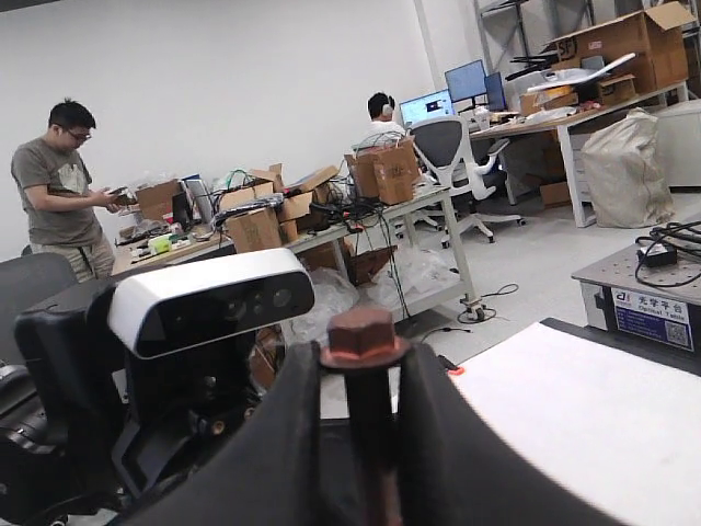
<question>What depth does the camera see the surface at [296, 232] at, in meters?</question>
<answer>around 2.375 m</answer>
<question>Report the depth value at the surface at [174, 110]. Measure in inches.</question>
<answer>around 155.4 in</answer>
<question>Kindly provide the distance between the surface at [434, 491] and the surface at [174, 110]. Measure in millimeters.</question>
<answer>around 4219 mm</answer>
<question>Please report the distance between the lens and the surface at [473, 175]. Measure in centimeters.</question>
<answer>around 360.8 cm</answer>
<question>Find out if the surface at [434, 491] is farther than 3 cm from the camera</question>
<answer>yes</answer>
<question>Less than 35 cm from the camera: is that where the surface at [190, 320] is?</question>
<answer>yes</answer>
